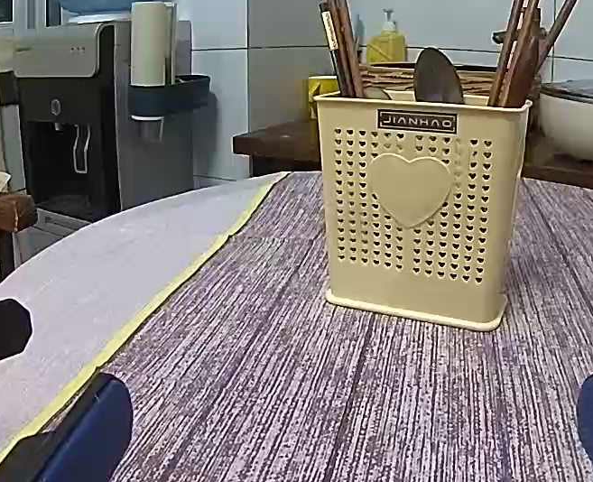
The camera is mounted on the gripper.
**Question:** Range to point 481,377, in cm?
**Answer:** ~31.7 cm

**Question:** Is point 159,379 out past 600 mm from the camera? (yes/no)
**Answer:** no

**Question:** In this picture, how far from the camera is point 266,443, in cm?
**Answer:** ~27.4 cm

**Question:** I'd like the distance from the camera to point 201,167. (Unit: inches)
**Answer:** ~51.4 in

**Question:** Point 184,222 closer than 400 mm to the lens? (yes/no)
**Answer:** no

